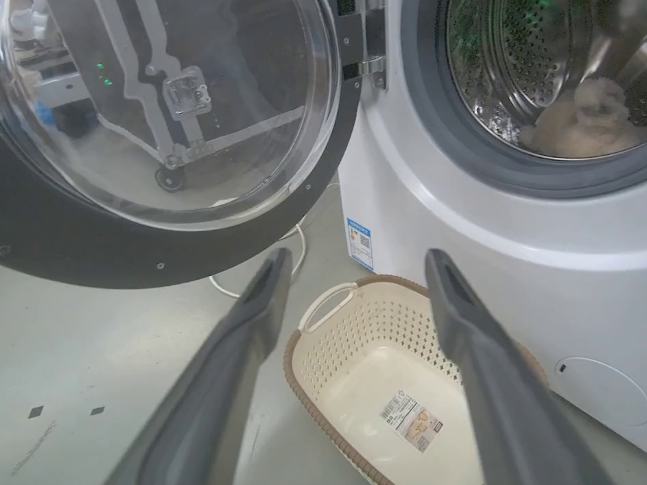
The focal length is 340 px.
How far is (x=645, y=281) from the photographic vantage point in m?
0.301

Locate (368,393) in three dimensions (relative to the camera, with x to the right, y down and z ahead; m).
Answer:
(0.073, 0.247, 0.543)

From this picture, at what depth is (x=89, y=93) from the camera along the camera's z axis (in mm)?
309

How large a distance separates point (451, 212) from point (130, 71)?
42.1cm

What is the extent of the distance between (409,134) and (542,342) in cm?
34.9

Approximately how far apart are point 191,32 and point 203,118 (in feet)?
0.272

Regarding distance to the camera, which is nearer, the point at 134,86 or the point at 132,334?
the point at 134,86

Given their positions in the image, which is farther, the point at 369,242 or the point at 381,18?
the point at 369,242

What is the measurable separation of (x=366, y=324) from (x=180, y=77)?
445 millimetres

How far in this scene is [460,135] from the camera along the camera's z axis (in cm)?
42.9

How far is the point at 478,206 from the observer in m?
0.443

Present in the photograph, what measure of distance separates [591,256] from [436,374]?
30.4 centimetres

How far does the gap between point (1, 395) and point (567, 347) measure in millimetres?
979

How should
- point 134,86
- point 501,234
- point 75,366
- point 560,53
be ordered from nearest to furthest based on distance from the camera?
1. point 134,86
2. point 501,234
3. point 560,53
4. point 75,366

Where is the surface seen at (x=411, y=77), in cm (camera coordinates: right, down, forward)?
(11.6, -21.8, 43.1)

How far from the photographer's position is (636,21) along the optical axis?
474mm

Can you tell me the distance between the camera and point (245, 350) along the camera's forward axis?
0.253 ft

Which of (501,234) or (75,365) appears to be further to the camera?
(75,365)

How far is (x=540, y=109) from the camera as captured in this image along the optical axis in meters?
0.631

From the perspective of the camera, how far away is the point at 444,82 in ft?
1.461

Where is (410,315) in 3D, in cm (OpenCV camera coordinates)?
(14.3, 12.1, 54.3)

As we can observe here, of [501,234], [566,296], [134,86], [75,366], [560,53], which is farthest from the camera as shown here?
[75,366]

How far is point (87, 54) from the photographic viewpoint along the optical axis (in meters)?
0.294
